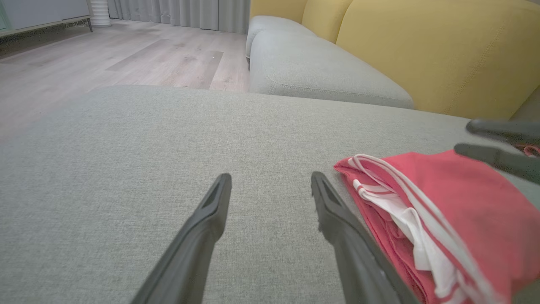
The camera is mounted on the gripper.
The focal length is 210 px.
Query: Is the grey cushion located at x=147, y=135 less than 5 inches out from the lens? Return JSON.
Result: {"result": false}
Query: How far is point x=497, y=183 from where the picture was taken (inches)? Return JSON.
Result: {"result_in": 8.8}
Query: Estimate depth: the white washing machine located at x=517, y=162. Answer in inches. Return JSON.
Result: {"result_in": null}
Query: Is a yellow backrest in the frame? Return JSON.
Result: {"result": true}
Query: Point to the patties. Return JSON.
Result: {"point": null}
